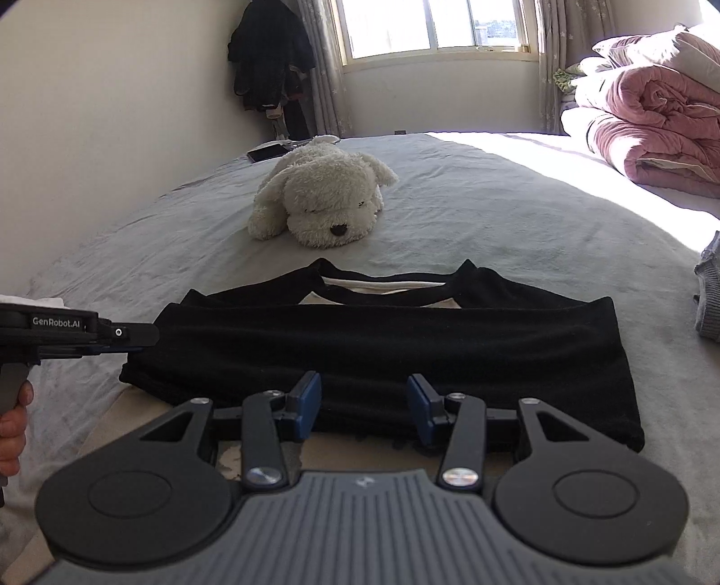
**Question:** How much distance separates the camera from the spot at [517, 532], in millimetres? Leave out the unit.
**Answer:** 40

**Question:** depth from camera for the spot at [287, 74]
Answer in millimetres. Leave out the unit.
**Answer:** 1932

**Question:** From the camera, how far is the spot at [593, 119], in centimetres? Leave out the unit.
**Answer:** 69.2

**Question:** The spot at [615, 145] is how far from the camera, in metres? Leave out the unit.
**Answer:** 0.575

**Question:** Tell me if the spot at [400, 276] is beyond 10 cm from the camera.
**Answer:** Yes

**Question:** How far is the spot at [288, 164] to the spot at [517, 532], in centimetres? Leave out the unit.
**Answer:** 57.4

